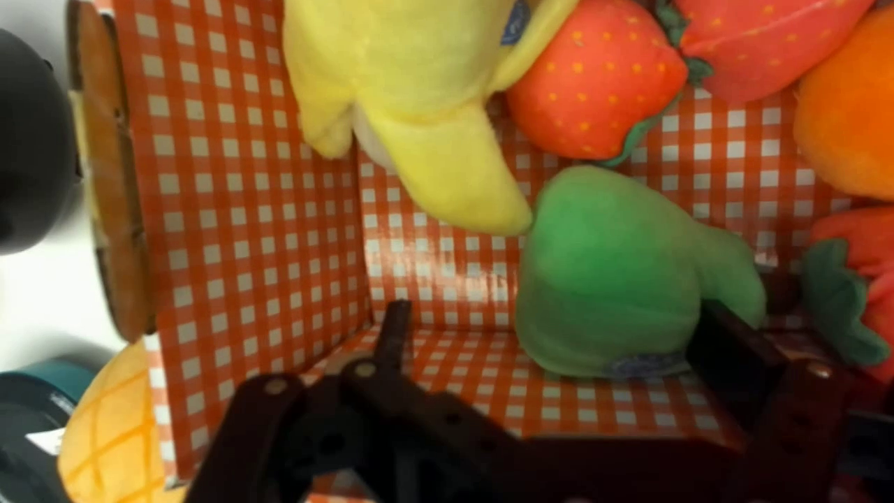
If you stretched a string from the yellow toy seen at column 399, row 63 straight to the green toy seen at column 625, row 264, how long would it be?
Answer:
8.3 centimetres
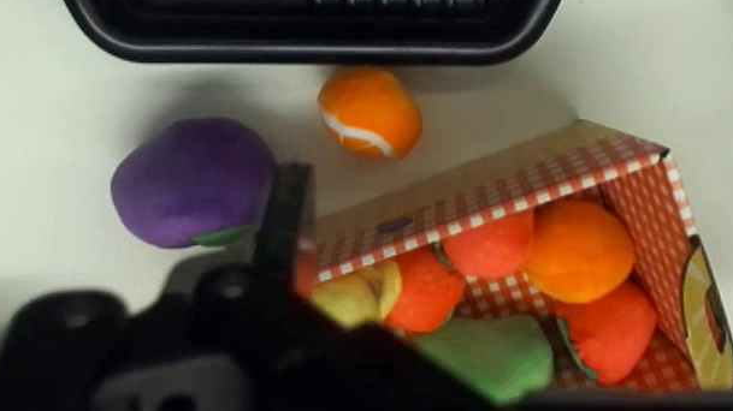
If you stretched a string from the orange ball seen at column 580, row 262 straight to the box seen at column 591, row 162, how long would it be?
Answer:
7.8 centimetres
